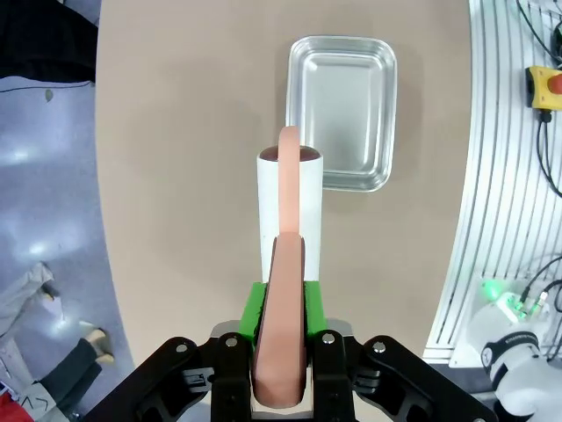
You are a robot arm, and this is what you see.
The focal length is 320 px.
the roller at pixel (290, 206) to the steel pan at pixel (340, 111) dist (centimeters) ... 27.7
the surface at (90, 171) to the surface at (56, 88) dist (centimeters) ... 55.9
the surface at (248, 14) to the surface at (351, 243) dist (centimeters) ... 36.3
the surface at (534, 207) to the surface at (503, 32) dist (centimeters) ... 35.4
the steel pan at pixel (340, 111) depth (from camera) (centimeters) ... 40.4
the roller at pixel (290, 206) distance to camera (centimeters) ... 17.3
